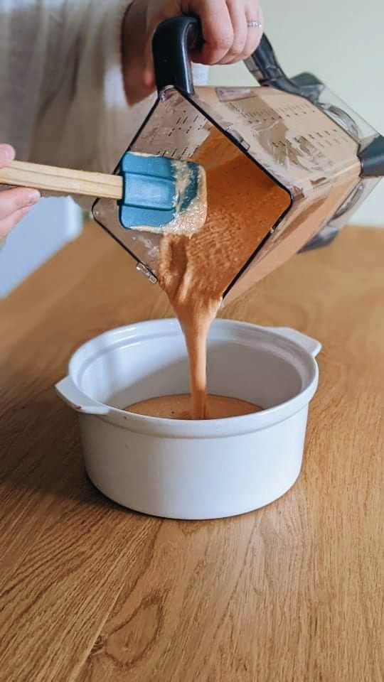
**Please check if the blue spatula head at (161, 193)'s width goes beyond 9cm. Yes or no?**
no

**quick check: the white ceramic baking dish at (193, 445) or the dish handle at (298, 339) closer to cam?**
white ceramic baking dish

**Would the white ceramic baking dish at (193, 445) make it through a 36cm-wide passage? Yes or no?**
yes

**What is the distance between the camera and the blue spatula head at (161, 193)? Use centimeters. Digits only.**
106.4

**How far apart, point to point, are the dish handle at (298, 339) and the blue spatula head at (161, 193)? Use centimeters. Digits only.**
23.6

